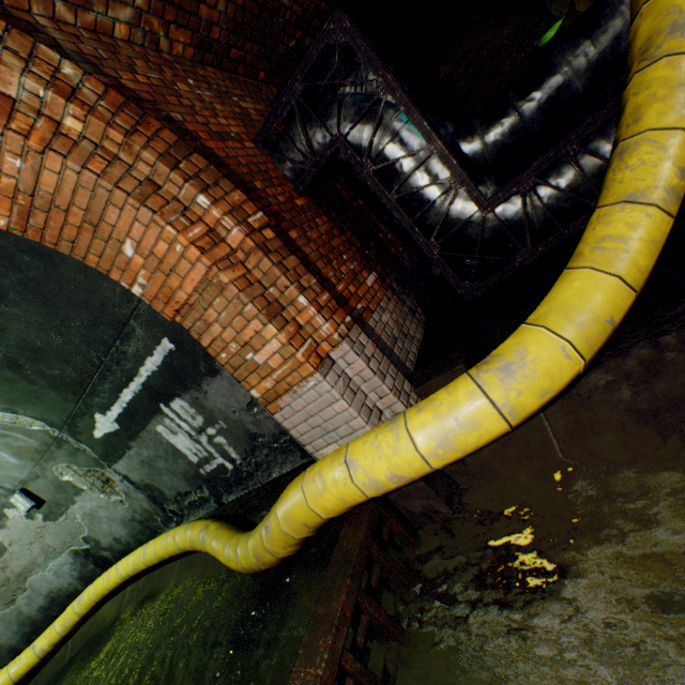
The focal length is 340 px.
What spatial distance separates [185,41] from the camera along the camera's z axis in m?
3.30

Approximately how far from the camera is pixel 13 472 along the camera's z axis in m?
6.30

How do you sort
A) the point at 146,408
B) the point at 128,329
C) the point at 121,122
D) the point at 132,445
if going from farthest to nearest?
the point at 132,445
the point at 146,408
the point at 128,329
the point at 121,122

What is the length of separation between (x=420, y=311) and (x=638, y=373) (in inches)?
95.6

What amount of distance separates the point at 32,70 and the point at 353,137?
7.65 ft

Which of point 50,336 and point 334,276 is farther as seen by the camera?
point 50,336

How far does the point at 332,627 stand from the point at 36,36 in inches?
156

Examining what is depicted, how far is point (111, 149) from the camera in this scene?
6.97 feet

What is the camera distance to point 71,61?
2066mm

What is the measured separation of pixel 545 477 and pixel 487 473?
0.40 m

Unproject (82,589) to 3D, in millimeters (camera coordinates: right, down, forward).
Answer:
(-5376, 5110, 7094)

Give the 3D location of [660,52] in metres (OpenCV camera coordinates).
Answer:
(1.90, -1.73, 2.04)

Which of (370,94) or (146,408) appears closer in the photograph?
(370,94)

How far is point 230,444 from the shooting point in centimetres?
440

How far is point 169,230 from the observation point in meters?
2.18

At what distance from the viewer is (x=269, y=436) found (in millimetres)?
4066

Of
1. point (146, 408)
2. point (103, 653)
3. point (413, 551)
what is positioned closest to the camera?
point (413, 551)

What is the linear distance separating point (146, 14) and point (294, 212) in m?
1.93

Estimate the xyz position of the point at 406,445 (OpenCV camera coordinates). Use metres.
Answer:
(0.39, 0.63, 2.07)

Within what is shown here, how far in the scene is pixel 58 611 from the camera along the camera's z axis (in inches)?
277

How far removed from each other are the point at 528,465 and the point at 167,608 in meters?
5.75

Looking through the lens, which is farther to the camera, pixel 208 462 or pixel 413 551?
pixel 208 462

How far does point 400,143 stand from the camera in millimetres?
3191
